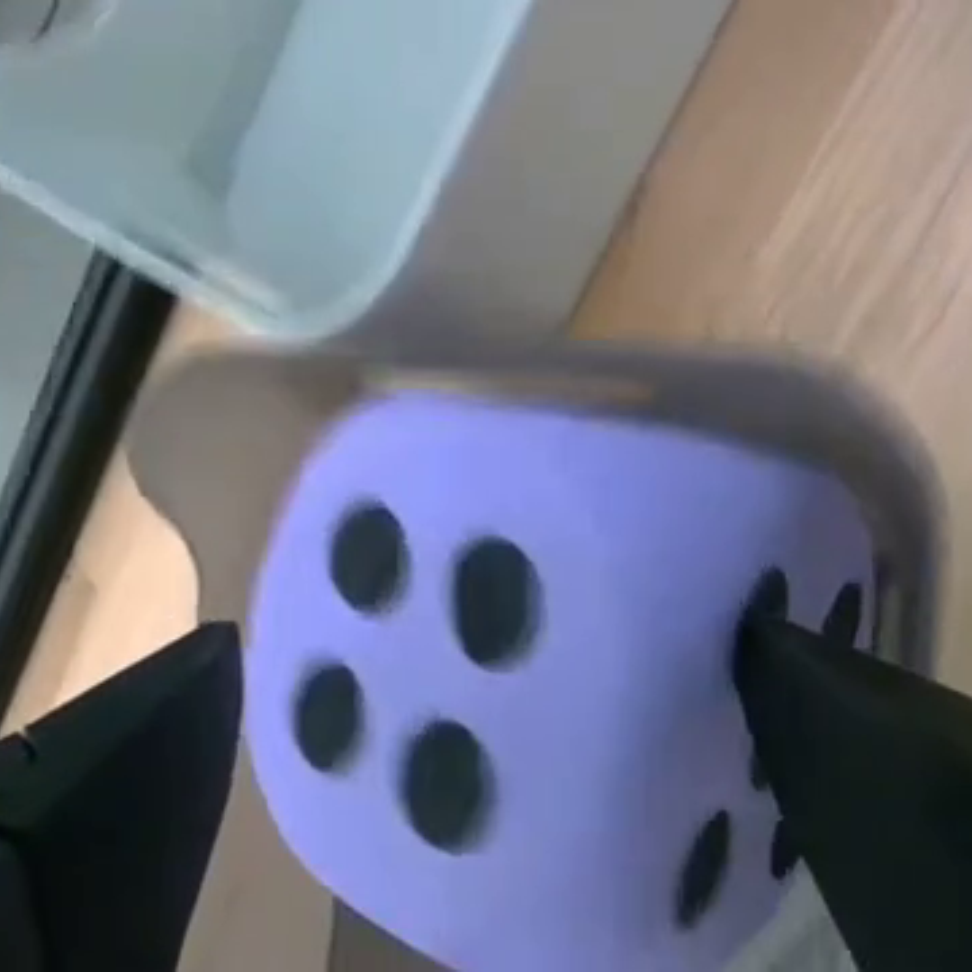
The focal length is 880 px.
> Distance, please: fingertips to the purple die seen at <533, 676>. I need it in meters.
0.012
